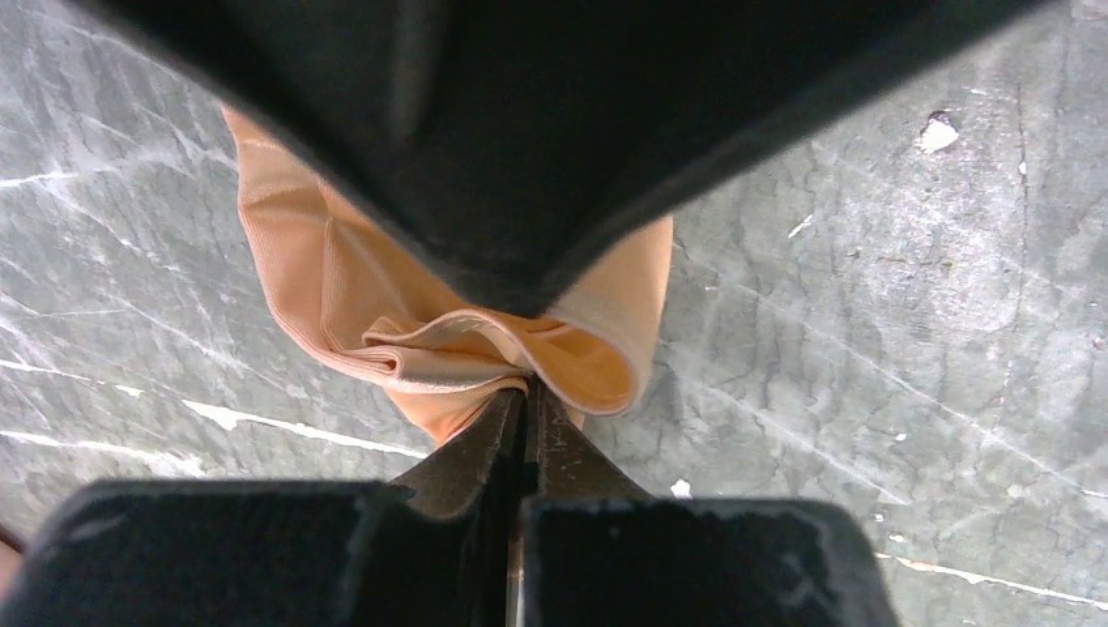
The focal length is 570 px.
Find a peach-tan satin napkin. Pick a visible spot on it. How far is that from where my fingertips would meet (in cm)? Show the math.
Where the fingertips would meet: pixel (529, 383), depth ~ 14.9 cm
Peach-tan satin napkin: pixel (363, 307), depth ~ 12.9 cm
Ahead = object depth - fingertip depth = 12.9 - 14.9 = -2.0 cm
Right of the fingertips ~ -3.7 cm
Down from the fingertips ~ -2.0 cm
Distance = sqrt(ahead**2 + right**2 + down**2) = sqrt((-2.0)**2 + (-3.7)**2 + (-2.0)**2) = 4.7 cm
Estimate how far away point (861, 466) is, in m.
0.15
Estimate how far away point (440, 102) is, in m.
0.05
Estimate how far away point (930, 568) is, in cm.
16.2
